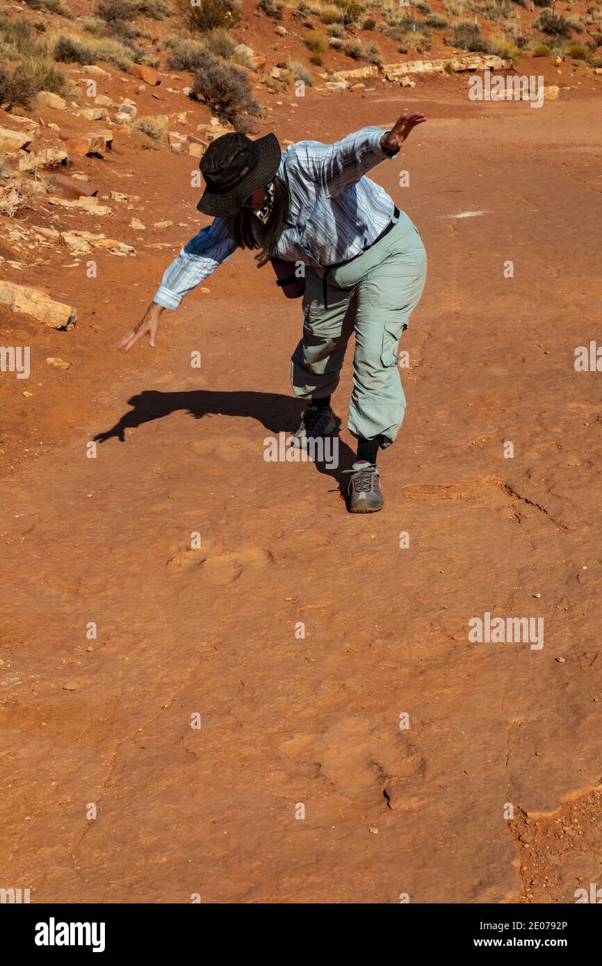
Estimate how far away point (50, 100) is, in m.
12.258
